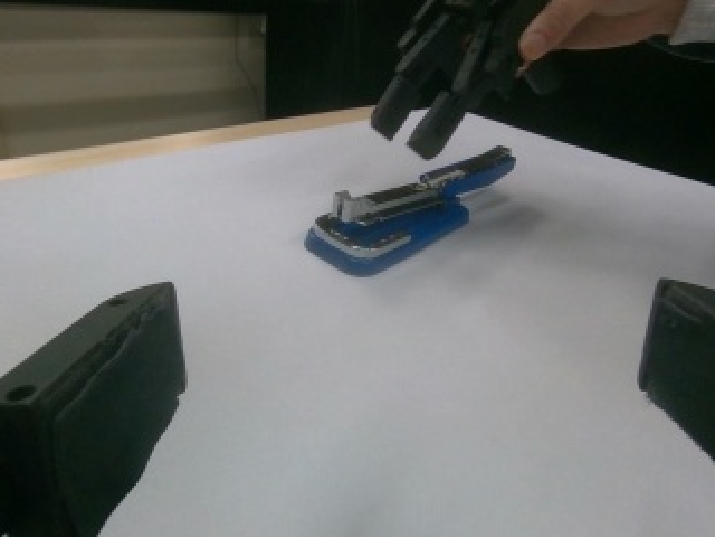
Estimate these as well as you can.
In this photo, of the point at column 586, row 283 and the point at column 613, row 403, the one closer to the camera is the point at column 613, row 403.
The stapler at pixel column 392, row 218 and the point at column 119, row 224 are 18 cm apart.
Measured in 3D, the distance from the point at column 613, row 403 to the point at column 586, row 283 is 11 cm.
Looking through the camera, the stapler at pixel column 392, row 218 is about 32 cm away.
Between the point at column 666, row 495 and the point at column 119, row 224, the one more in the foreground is the point at column 666, row 495.
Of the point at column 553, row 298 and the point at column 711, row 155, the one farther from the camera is the point at column 711, row 155.
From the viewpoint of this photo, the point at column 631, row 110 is 71 cm away.
